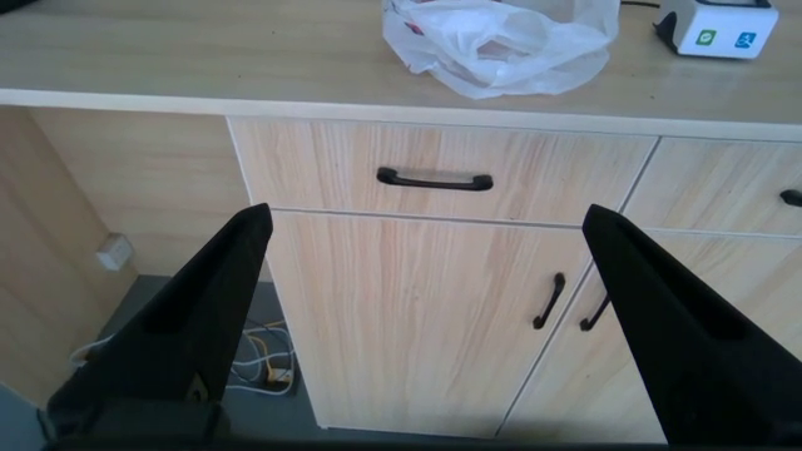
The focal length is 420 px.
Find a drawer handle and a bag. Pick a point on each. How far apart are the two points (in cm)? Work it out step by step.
Drawer handle: pixel (389, 177), depth ≈ 45.5 cm
Bag: pixel (499, 48), depth ≈ 38.7 cm
Difference across the image ≈ 15.4 cm
Depth difference = 45.5 - 38.7 = 6.8 cm
Straight-line distance = √(difference across the image² + depth difference²) = √(15.4² + 6.8²) = 16.8 cm
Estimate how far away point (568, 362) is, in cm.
74.7
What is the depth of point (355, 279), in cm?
60.6
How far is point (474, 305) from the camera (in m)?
0.637
